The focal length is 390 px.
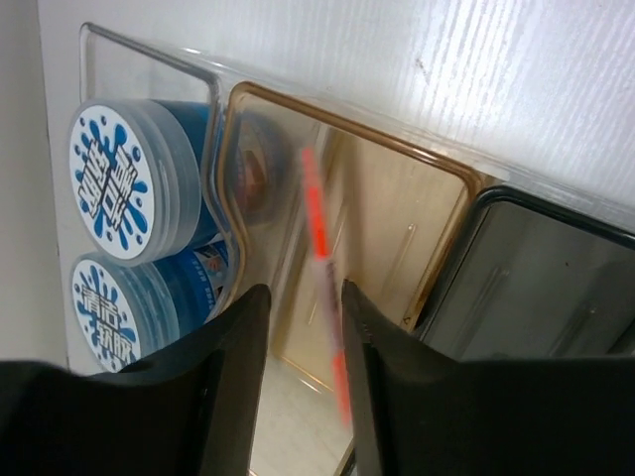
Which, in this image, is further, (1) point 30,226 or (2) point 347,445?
(1) point 30,226

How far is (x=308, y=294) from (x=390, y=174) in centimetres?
7.8

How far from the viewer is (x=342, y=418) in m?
0.222

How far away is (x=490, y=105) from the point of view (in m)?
0.143

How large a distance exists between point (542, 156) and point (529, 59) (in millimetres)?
33

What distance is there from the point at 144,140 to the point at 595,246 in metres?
0.162

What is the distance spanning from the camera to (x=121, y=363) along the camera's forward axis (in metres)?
0.177

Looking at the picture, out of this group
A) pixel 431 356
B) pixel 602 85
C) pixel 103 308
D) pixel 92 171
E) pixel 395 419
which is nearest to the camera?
pixel 395 419

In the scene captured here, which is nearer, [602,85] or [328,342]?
[602,85]

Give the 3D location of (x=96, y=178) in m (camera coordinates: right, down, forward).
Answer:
(-0.087, -0.024, 0.151)

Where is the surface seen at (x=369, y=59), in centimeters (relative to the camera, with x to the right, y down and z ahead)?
(2.0, -7.4, 16.0)

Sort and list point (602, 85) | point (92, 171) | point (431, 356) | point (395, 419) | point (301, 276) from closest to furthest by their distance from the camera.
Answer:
1. point (395, 419)
2. point (431, 356)
3. point (602, 85)
4. point (92, 171)
5. point (301, 276)

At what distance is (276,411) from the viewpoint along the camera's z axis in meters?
0.249

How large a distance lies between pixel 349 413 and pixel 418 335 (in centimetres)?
6.9

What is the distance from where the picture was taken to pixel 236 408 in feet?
0.315

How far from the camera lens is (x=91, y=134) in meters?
0.146

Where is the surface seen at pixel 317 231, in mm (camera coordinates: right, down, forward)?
(-1, -5, 192)

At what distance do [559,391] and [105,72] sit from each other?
0.940 ft

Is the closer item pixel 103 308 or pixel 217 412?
pixel 217 412

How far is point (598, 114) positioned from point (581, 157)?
1.4 cm

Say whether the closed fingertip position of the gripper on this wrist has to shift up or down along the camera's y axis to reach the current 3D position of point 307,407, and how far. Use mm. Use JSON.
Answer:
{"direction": "down", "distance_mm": 80}

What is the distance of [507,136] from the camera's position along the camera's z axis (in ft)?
0.467

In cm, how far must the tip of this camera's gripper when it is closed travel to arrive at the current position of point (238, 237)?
3.6

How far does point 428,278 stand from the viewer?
0.562 feet

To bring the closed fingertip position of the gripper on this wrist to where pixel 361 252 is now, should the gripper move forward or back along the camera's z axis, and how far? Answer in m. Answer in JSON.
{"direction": "forward", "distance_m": 0.036}

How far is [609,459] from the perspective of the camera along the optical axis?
29mm

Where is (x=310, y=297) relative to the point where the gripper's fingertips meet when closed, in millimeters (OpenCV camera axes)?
(0, 11, 59)
